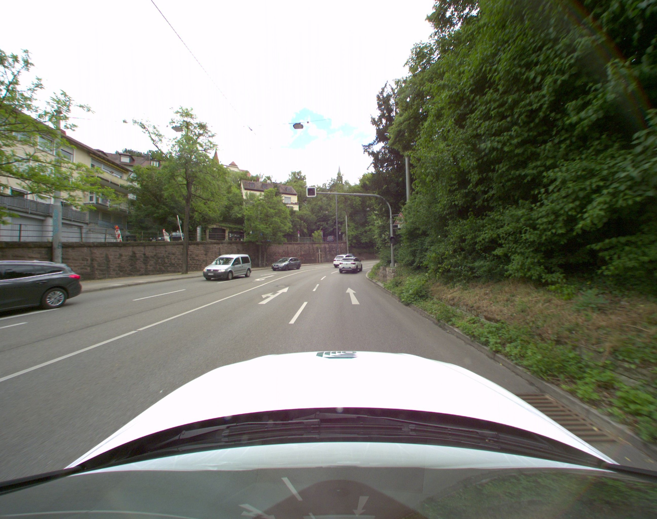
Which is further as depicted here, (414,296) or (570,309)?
(414,296)

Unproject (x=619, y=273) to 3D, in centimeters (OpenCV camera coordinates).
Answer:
(412, 22, 353)

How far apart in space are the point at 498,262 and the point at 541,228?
198 cm

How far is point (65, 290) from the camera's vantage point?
7.90 metres

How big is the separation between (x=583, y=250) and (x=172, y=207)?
35910 mm

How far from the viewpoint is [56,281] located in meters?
7.62

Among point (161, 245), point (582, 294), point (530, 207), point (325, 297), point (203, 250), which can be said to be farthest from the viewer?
point (203, 250)

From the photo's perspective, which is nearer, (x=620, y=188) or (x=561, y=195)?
(x=620, y=188)

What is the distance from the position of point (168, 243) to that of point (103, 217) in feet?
48.7

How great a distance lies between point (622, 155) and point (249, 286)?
14012 mm

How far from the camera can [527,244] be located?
4958 mm

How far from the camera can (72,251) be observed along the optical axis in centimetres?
1460

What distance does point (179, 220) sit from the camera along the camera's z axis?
3099 centimetres

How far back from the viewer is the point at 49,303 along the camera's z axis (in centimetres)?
750

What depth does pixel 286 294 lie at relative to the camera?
10.7 metres

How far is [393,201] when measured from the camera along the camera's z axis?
15410 millimetres

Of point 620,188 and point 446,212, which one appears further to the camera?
point 446,212

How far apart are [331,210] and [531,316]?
4985 cm

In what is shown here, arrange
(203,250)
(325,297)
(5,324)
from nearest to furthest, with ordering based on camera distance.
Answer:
(5,324) → (325,297) → (203,250)

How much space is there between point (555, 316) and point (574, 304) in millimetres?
340

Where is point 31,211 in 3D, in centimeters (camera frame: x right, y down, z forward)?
(-2426, -370, 1979)

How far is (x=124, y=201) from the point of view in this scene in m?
27.6

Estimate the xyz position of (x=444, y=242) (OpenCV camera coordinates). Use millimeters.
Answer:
(3544, -501, 7814)
